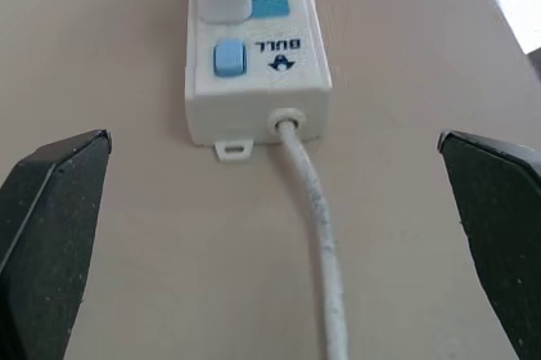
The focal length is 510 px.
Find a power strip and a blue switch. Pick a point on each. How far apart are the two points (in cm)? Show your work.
Power strip: at (258, 68), depth ≈ 19.6 cm
Blue switch: at (230, 50), depth ≈ 19.8 cm
Difference across the image ≈ 1.3 cm
Depth difference = 19.8 − 19.6 = 0.2 cm
Total distance = √(difference across the image² + depth difference²) = √(1.3² + 0.2²) = 1.3 cm
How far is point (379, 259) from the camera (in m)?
0.170
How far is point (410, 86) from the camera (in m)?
0.223
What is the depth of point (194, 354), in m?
0.153
